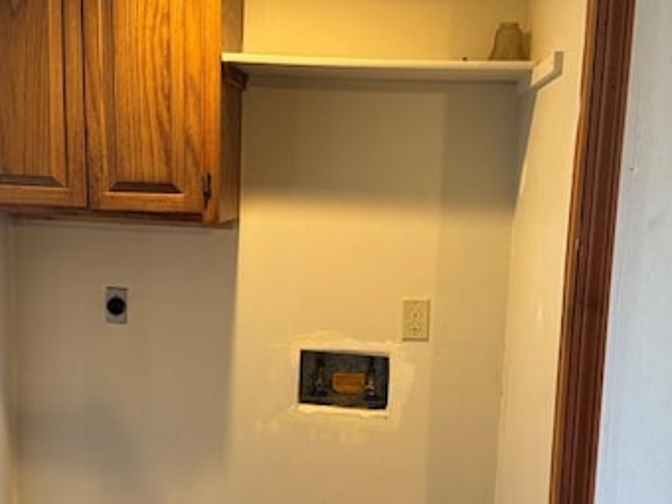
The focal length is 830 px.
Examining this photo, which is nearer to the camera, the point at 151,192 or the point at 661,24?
the point at 661,24

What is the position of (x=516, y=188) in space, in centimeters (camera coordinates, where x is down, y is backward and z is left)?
(-18, -245, -52)

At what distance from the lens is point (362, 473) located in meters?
2.61

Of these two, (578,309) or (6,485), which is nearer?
(578,309)

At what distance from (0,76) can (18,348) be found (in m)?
0.88

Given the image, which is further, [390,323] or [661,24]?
[390,323]

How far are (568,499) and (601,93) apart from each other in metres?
0.70

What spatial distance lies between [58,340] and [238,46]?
109cm

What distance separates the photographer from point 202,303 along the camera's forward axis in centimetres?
260

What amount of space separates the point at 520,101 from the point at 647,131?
104 cm

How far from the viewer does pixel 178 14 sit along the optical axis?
2.22 m

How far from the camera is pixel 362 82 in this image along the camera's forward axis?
8.24 ft

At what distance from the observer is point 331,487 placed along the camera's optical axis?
2.62m

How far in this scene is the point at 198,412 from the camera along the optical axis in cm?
263

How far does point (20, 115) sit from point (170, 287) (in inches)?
26.5

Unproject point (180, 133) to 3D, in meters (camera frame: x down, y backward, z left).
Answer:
(-0.32, -2.24, 0.42)

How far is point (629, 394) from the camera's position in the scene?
145 cm

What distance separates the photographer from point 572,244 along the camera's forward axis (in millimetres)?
1462

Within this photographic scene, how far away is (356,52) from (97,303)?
111 centimetres

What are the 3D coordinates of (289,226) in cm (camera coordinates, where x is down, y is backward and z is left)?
(-8, -256, 14)

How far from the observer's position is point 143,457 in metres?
2.66
